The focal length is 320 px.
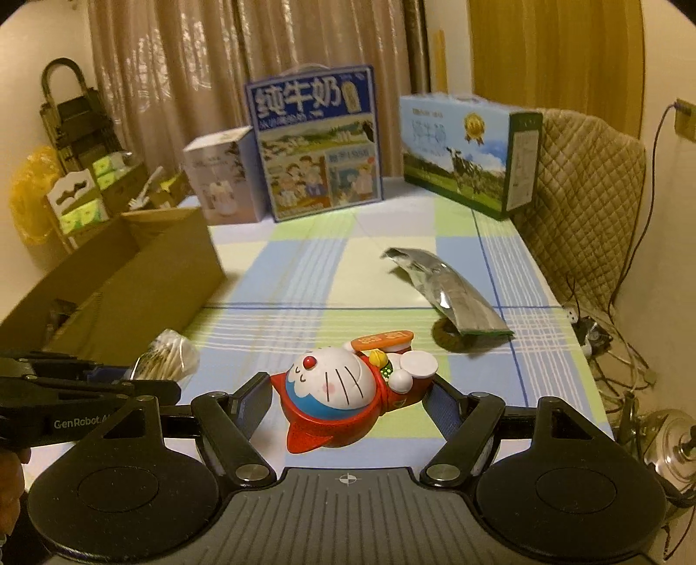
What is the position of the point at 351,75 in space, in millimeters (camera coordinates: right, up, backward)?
(4, 381, -462)

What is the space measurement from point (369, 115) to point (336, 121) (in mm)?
61

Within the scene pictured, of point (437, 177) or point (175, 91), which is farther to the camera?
point (175, 91)

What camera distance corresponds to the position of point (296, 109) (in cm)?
48.2

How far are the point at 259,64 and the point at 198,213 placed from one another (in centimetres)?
126.1

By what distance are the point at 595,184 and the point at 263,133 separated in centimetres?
75.3

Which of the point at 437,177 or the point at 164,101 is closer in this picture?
the point at 437,177

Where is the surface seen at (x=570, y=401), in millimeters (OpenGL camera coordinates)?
(222, -104, -257)

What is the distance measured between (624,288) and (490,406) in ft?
3.17

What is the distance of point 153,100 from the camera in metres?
1.29

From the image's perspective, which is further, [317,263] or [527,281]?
[317,263]

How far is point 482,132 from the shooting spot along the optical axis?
465 mm

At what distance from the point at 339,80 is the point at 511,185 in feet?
1.15

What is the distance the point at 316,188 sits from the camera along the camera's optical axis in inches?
23.02

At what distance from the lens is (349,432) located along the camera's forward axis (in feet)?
0.35

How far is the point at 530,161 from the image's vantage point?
489mm

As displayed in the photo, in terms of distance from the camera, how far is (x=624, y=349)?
0.62m

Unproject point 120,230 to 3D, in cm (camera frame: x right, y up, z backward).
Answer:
(-40.2, 11.9, -46.1)

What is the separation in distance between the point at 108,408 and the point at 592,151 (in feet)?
2.96

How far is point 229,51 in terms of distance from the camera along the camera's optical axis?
1.13 m

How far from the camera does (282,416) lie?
294 millimetres

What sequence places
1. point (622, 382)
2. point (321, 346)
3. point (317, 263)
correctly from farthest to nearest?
1. point (622, 382)
2. point (317, 263)
3. point (321, 346)

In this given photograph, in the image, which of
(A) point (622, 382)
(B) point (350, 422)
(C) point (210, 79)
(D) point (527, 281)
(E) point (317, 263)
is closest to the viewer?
(B) point (350, 422)
